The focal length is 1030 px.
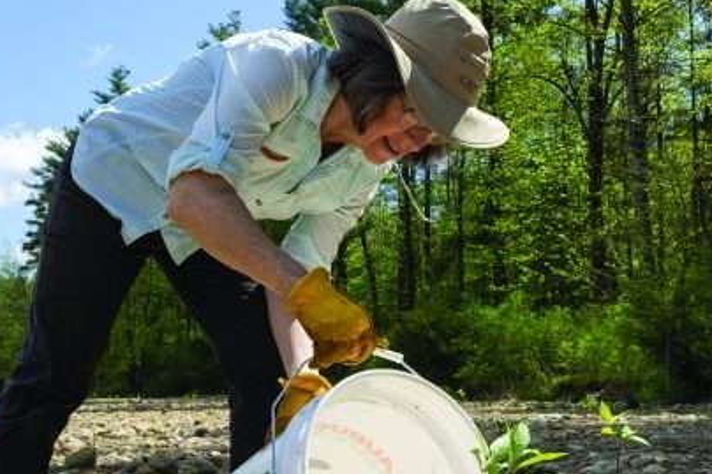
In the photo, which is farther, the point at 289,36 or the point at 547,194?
the point at 547,194

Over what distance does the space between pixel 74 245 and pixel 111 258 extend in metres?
0.10

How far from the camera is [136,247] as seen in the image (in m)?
2.76

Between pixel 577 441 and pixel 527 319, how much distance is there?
9.88m

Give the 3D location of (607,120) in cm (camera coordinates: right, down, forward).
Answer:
(506, -233, 2091)

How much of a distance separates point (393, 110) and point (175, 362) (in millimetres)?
29565

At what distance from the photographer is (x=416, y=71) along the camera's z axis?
232 cm

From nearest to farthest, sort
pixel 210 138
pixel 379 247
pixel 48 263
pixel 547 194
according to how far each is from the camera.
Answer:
pixel 210 138 → pixel 48 263 → pixel 547 194 → pixel 379 247

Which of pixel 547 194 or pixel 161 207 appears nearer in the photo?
pixel 161 207

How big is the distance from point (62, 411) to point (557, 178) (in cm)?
2196

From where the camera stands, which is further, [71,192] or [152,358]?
[152,358]

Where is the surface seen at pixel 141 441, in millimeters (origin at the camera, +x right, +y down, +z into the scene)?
(-2018, 1927, 9580)

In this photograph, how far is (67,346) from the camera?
2671 mm

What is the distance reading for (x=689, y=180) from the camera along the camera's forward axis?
482 inches

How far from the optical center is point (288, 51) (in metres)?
2.43

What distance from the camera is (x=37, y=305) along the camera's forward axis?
2706 millimetres

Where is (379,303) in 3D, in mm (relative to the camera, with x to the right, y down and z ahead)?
(623, 1767, 26946)

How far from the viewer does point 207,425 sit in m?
11.4

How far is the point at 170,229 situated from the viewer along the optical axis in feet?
8.76

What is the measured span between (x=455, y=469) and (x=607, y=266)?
54.2 ft

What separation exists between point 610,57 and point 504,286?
234 inches

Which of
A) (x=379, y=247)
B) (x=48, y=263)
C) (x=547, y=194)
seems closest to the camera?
(x=48, y=263)

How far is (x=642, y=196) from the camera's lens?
15.4 m
